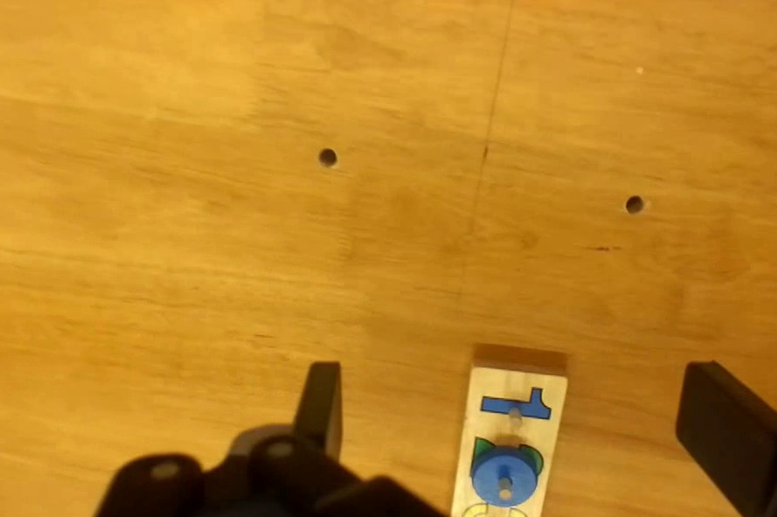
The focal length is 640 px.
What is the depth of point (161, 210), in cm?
35.8
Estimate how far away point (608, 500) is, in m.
0.39
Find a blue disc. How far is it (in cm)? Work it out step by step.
Pixel: (506, 479)
Edges: (476, 491), (530, 464)
Size in pixels = sqrt((530 - 476)^2 + (491 - 464)^2) = 60 px
Real size ≈ 3.6 cm
Distance from the camera = focal length * real size / size in pixels = 640 * 3.6 / 60 = 38.4 cm
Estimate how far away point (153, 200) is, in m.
0.36
